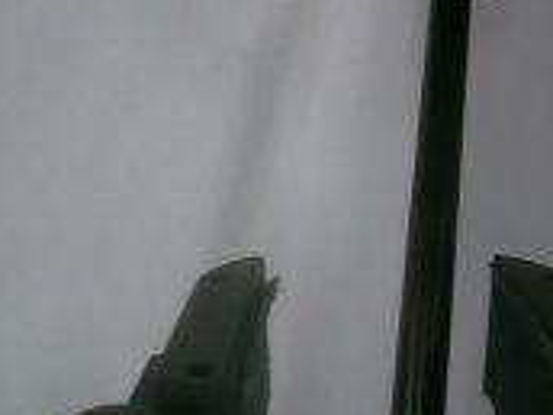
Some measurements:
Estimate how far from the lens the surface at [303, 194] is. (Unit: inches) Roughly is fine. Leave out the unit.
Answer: 7
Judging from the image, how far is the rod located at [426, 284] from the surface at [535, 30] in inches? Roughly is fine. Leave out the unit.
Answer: 4
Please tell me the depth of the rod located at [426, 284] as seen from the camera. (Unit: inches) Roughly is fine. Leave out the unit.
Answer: 4
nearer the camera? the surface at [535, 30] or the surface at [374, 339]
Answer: surface at [374, 339]
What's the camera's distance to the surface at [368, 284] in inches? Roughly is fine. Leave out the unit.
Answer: 6
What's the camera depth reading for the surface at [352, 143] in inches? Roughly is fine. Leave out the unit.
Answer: 7
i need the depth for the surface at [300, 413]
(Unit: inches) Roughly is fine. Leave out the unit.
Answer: 6
